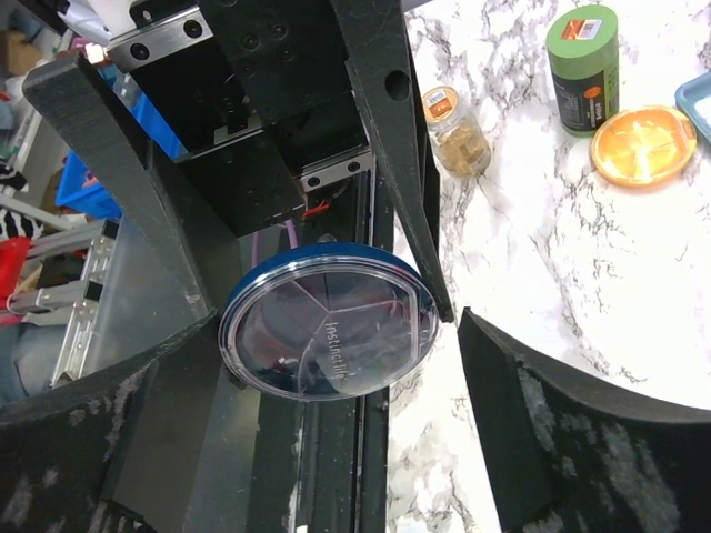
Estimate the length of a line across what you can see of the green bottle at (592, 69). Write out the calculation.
Physical size ≈ 4.9 cm
Opposite edges: (552, 72), (618, 68)
Size in the image = √((618 - 552)² + (72 - 68)²) = 66 px
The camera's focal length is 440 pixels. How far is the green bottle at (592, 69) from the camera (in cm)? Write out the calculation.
Distance from the camera = focal length · physical size / size in the image = 440 · 4.9 / 66 = 32.7 cm
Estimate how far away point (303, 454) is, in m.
0.445
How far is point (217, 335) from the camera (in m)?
0.142
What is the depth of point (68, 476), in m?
0.070
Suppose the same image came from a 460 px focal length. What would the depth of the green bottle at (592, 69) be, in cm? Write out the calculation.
Distance from the camera = focal length · physical size / size in the image = 460 · 4.9 / 66 = 34.2 cm
